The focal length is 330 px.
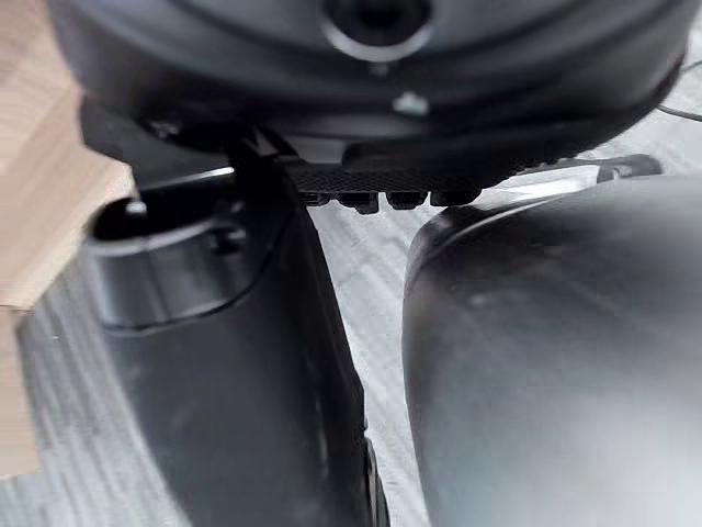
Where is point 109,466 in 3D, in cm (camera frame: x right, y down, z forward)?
(-60.7, 47.9, 80.6)

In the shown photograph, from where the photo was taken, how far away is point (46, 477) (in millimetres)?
868

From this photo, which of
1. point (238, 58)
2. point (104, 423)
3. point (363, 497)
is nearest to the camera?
point (238, 58)

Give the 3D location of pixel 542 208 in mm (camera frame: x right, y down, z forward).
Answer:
(40, -13, 72)

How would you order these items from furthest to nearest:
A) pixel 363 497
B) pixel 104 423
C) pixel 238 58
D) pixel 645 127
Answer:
1. pixel 104 423
2. pixel 645 127
3. pixel 363 497
4. pixel 238 58

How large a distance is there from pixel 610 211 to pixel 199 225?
0.236 ft

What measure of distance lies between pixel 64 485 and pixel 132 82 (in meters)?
1.238

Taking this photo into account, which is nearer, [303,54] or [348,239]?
[303,54]

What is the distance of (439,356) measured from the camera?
65 mm

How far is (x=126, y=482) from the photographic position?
786mm

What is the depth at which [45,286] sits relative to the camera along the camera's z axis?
90.0 cm

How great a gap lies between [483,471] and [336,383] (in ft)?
0.094

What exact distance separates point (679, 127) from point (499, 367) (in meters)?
0.675

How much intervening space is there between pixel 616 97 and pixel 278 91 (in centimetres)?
5.2

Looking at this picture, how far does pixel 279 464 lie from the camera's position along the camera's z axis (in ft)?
0.166

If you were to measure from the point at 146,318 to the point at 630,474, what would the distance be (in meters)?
0.067

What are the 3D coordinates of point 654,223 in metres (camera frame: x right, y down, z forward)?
(0.051, -0.008, 0.057)

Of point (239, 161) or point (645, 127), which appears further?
point (645, 127)

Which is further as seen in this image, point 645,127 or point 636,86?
point 645,127

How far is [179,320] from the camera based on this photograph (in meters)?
0.044

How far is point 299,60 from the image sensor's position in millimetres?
40

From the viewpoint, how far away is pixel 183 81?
4.1 cm

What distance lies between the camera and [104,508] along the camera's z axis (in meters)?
0.802
